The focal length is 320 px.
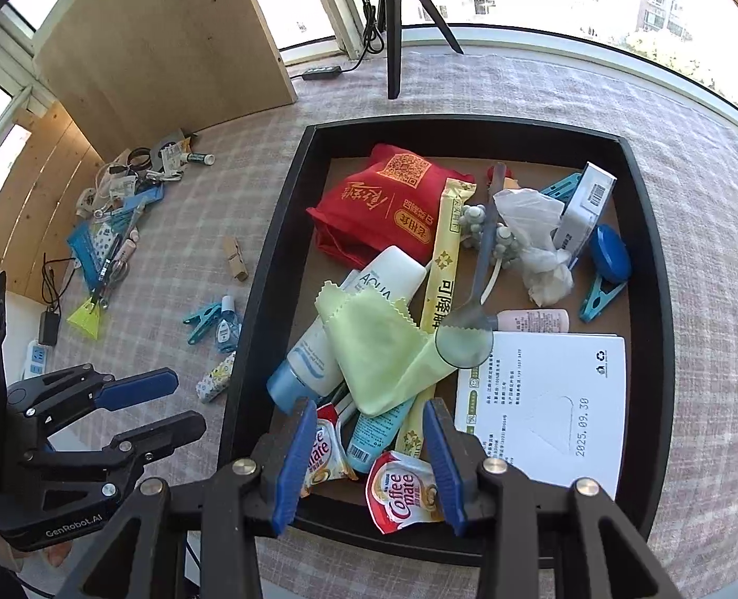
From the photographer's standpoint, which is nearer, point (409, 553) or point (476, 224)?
point (409, 553)

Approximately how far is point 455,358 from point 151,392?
0.198 m

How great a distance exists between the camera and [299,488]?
81 millimetres

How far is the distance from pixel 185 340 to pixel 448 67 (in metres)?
0.471

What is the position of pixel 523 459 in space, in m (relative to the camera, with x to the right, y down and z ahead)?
(0.094, 0.095, 0.162)

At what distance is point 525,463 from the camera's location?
161mm

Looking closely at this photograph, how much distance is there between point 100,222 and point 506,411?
2.077ft

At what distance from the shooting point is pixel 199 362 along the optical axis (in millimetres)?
291

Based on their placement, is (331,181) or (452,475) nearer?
(452,475)

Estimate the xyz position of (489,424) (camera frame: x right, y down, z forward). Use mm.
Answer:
(73, 75, 176)

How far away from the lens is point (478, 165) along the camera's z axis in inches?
11.03

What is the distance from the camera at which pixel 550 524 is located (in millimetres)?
59

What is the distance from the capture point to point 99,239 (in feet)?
1.285

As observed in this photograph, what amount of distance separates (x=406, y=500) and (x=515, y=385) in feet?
0.340

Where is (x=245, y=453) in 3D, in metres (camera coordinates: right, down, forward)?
(-0.097, 0.118, 0.218)

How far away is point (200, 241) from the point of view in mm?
348

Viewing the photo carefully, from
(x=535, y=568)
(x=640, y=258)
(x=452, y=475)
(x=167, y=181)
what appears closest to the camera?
(x=535, y=568)

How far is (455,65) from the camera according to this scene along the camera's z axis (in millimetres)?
346

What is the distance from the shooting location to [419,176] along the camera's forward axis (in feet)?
0.778

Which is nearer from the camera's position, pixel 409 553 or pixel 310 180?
pixel 409 553

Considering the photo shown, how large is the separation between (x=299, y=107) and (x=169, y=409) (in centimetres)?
41.7

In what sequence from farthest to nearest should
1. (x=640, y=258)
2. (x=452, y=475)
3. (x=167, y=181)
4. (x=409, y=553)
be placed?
(x=167, y=181) > (x=640, y=258) > (x=409, y=553) > (x=452, y=475)

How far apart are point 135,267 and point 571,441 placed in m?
0.533
